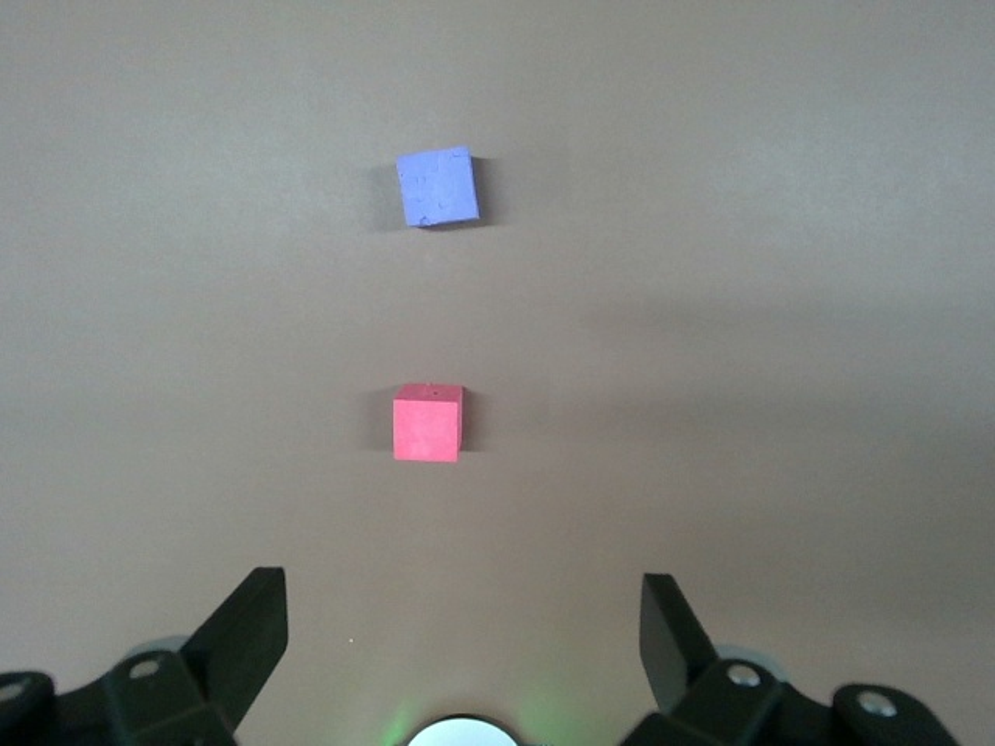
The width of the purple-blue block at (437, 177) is 61 mm.
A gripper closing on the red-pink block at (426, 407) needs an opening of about 62 mm.
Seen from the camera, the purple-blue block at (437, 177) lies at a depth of 509 mm.
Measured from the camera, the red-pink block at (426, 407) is 557 mm away.
